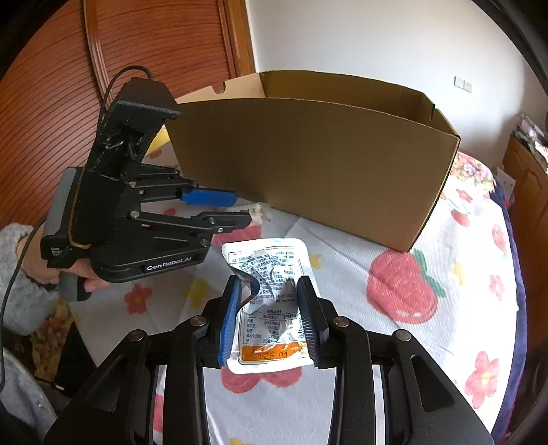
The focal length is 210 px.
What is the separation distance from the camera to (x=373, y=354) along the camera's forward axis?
0.061 metres

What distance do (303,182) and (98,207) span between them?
157mm

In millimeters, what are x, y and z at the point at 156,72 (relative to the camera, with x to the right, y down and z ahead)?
(-452, -624, 590)

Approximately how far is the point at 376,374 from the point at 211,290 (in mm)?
147

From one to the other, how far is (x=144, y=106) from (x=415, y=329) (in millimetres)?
218

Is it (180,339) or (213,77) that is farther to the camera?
(213,77)

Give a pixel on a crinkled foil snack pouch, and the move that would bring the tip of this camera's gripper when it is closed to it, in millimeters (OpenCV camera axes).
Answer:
(271,301), offset (0, 5, -17)

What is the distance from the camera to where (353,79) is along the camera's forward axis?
25.9cm

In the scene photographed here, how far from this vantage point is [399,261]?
167mm

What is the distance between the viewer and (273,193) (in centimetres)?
21.2

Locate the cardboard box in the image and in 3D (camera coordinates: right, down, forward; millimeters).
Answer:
(308,164), at (33, -50, 164)

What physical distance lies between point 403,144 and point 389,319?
128 mm

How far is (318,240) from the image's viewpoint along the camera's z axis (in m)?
0.195

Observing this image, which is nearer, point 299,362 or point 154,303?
point 299,362

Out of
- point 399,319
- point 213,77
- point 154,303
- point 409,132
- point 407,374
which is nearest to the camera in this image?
point 407,374

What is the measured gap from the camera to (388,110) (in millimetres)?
260

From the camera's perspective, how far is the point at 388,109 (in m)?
0.259

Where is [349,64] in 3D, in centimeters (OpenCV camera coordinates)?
(67.7, -135.4, 127.4)

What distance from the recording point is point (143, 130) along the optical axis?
7.1 centimetres
